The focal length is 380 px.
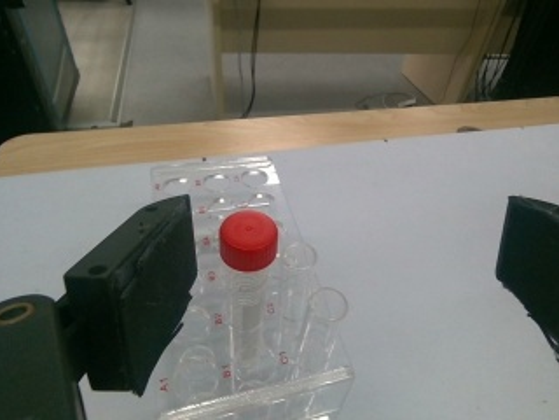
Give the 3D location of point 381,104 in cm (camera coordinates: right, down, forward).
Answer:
(52.4, -54.0, 190.0)

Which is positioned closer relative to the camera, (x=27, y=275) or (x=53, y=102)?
(x=27, y=275)

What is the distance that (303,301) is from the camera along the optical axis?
0.595 feet

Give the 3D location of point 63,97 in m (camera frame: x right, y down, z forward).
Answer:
(-0.844, -0.443, 1.539)

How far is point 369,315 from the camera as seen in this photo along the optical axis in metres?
0.255

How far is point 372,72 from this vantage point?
2201 millimetres

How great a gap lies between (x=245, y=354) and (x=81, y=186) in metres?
0.251

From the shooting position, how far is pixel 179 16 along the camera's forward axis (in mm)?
2747

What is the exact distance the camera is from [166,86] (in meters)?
1.934

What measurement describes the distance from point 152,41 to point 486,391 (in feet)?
8.549

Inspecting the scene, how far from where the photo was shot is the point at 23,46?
45.89 inches

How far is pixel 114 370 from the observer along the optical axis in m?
0.069

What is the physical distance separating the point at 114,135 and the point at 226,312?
0.328 m

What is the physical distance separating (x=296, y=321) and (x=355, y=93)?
1959mm

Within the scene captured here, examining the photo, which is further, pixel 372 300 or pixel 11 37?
pixel 11 37

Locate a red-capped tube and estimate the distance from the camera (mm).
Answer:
[248, 263], 131 mm

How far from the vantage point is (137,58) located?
7.132ft

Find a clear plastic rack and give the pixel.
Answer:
(261, 373)

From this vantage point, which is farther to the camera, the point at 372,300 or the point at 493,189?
the point at 493,189
